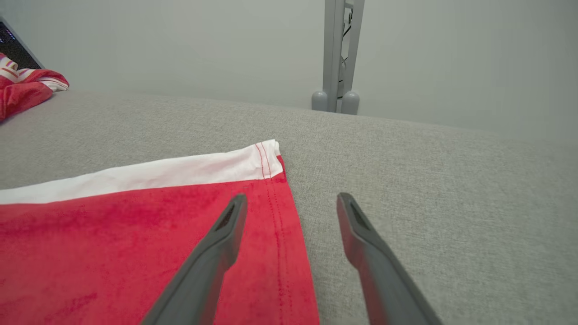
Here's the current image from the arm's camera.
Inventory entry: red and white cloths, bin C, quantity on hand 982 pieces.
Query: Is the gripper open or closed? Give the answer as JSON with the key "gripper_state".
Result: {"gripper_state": "open"}
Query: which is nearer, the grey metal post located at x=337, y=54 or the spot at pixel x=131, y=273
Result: The spot at pixel x=131, y=273
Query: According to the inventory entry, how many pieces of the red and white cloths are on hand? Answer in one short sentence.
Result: There are 982 pieces on hand.
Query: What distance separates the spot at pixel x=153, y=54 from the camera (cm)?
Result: 56.8 centimeters
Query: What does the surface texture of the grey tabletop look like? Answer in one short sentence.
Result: The grey surface has a fine, speckled texture.
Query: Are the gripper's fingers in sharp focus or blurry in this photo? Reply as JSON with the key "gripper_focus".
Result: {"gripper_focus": "blurry"}
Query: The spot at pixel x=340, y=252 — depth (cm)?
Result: 14.2 centimeters
